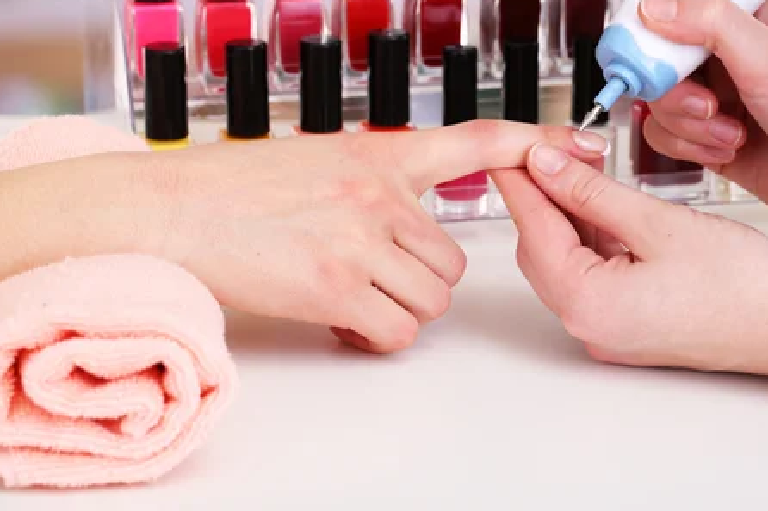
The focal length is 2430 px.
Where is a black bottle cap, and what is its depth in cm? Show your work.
Position in the image: (166, 92)
Endpoints: (164, 43), (167, 140)
Apparent span = sqrt((167 - 164)^2 + (140 - 43)^2) = 97 px
Actual span ≈ 4.1 cm
Distance = focal length * actual span / apparent span = 2430 * 4.1 / 97 = 102.7 cm
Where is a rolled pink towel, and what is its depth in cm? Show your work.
Position in the image: (90, 351)
Endpoints: (55, 121), (111, 482)
Apparent span = sqrt((111 - 55)^2 + (482 - 121)^2) = 365 px
Actual span ≈ 12.1 cm
Distance = focal length * actual span / apparent span = 2430 * 12.1 / 365 = 80.6 cm
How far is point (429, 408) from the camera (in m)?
0.864
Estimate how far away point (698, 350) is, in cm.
87.3
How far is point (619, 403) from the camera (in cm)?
86.8
